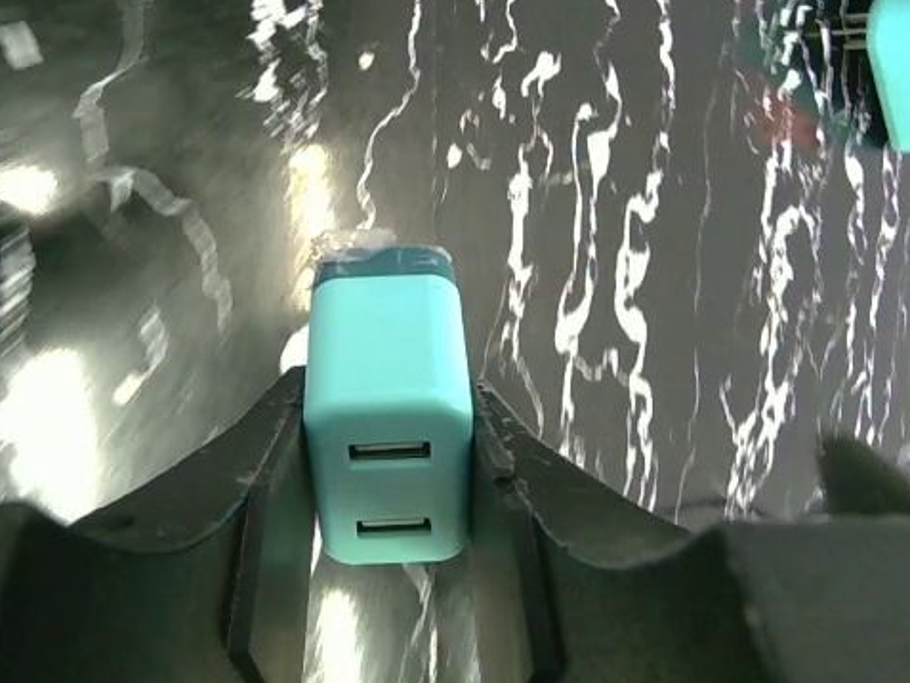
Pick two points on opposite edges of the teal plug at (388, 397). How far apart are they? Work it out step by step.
Physical size ~ 5.5 cm
Edges: (388, 248), (388, 561)
Apparent size = 561 - 248 = 313 px
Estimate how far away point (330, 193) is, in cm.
24.3
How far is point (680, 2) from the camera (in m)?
0.33
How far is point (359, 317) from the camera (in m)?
0.12
